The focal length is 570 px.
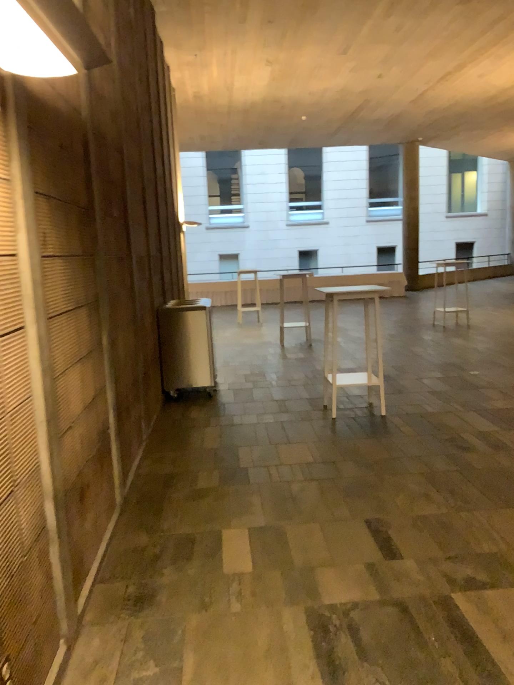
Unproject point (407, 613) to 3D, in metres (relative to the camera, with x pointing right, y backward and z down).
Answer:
(0.64, -2.43, 1.18)

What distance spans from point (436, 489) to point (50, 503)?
7.92 ft

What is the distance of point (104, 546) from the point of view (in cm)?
303

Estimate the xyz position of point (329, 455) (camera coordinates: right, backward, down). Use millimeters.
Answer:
(553, -4309, 904)

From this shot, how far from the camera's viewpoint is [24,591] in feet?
6.20

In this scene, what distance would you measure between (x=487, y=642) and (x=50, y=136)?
2740mm

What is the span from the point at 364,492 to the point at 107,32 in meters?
2.96

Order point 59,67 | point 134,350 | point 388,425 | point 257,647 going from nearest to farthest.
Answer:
point 59,67, point 257,647, point 134,350, point 388,425

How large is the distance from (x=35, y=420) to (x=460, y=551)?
215 cm

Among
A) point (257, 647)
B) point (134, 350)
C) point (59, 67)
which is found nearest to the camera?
point (59, 67)

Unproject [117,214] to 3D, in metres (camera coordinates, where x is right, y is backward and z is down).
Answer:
(-0.98, -4.06, -0.86)

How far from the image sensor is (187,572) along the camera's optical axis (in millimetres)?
2818

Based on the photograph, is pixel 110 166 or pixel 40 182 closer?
pixel 40 182

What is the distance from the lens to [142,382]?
4805 mm

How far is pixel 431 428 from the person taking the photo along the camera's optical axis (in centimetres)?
473

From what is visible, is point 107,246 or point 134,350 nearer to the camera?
point 107,246

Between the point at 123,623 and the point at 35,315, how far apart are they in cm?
138

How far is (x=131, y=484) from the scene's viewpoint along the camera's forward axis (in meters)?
3.93

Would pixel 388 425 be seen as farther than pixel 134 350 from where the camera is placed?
Yes

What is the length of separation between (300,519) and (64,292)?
1843 mm

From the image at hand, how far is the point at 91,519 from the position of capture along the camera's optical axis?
2896mm

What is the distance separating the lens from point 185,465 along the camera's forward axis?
4250 millimetres

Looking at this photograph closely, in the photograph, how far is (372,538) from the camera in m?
3.05
